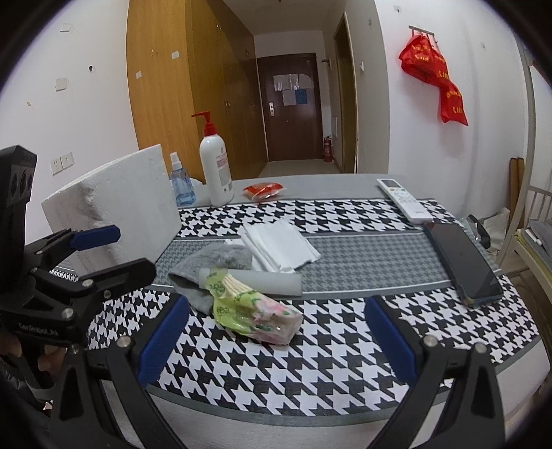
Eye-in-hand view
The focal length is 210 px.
What's the depth of the point at column 363, row 63 in this frame? In feet, please. 3.8 ft
Depth comparison between the point at column 455, row 211 and the point at column 304, row 137: which is farther? the point at column 304, row 137
How much farther from the viewer is the point at column 300, row 56 than the point at column 257, row 250? In feet, please. 7.9 ft
Report the depth value at the point at column 127, row 271. In feet, please. 0.3 ft
